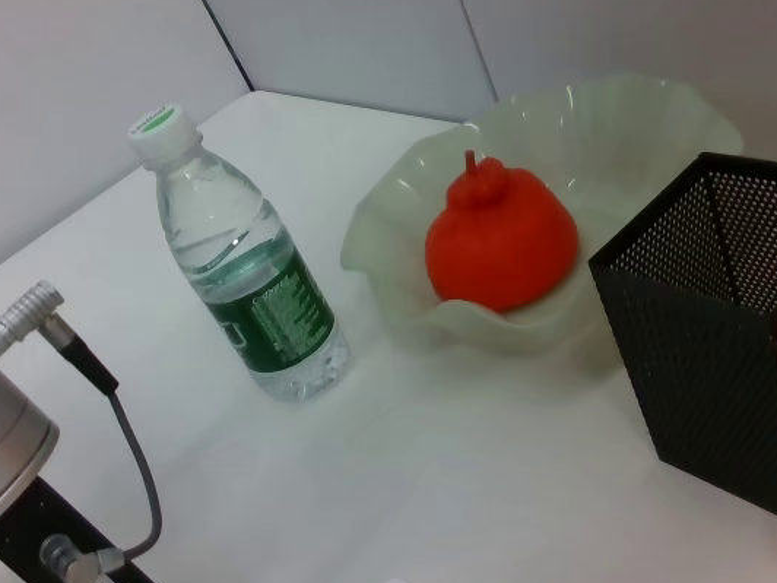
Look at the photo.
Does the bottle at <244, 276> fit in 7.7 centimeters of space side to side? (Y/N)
Y

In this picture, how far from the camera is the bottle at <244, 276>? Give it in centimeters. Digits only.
45.5

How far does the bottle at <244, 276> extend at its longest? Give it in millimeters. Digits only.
178

